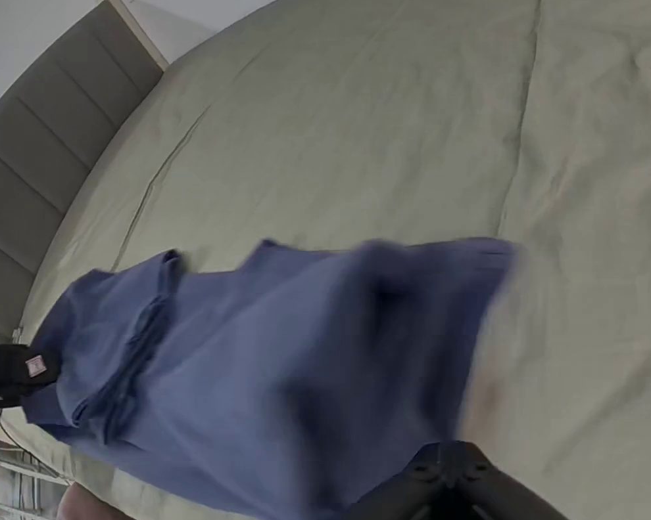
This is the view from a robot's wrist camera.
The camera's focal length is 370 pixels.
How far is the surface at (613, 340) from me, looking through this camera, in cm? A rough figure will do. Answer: About 14 cm
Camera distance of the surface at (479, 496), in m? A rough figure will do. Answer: About 0.06 m
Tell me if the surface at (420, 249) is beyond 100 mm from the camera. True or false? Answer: True
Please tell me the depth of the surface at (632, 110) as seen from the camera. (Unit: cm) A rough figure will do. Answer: About 20 cm
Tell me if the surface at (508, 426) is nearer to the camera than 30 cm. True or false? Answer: True
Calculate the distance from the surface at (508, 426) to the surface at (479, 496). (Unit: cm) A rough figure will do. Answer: About 11 cm
